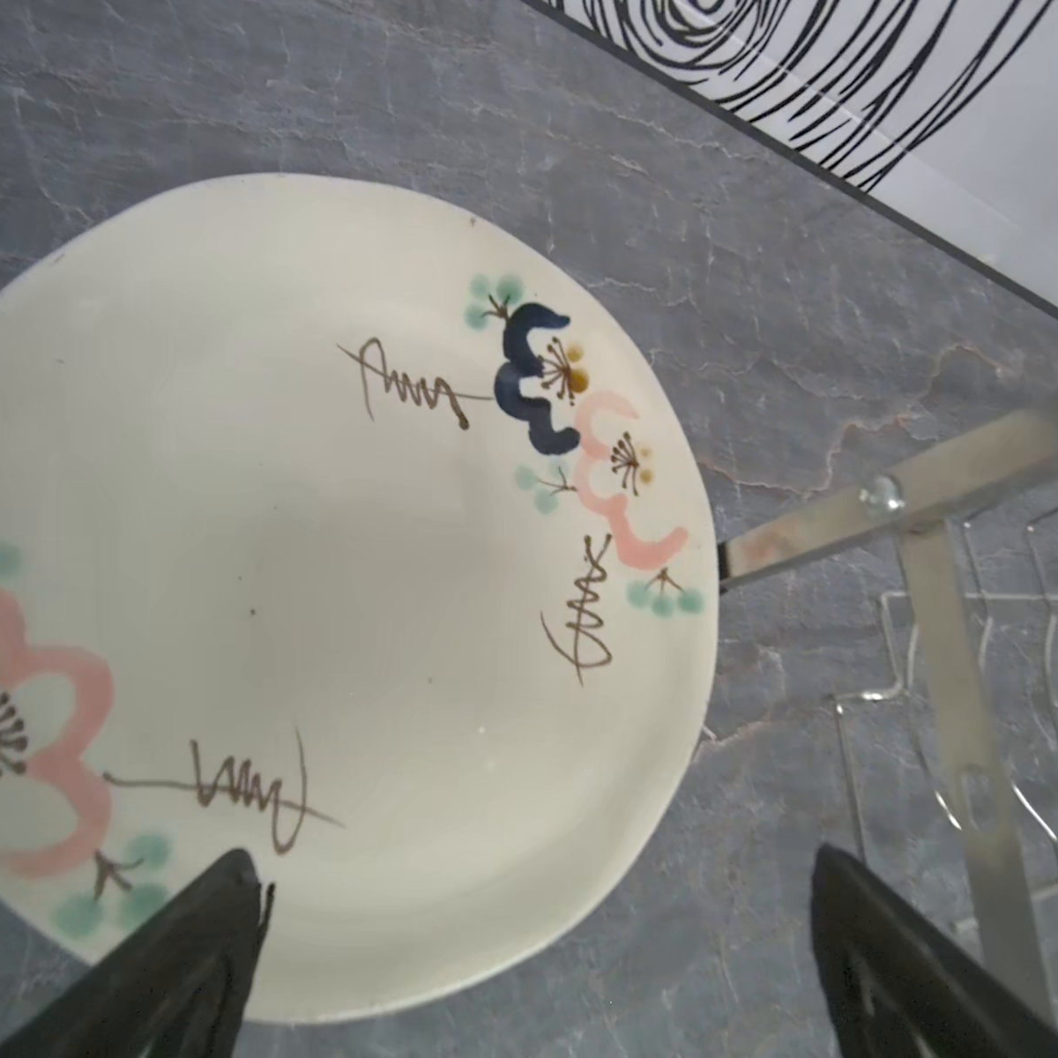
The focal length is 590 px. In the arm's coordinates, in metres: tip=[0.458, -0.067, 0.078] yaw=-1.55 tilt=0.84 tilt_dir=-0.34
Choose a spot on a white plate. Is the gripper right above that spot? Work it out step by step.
White plate: at (330, 607)
Spot straight below the gripper: (441, 828)
Offset right in the image ≈ -0.032 m
Offset up in the image ≈ 0.052 m
Image right, in the arm's axes = (cos(yaw), sin(yaw)) = (cos(-1.55), sin(-1.55)) = (0.021, -1.000)
Image up, in the arm's axes = (-sin(yaw), cos(yaw)) = (1.000, 0.021)
Move = offset right * image right + offset up * image up = -0.032 * (0.021, -1.000) + 0.052 * (1.000, 0.021) = (0.051, 0.033) m
New position = tip + move = (0.458, -0.067) + (0.051, 0.033) = (0.509, -0.034) m
Distance to move = sqrt(0.051^2 + 0.033^2) = 0.061 m
Lined up (within 0.02 m)? 0.061 >= 0.02, so no
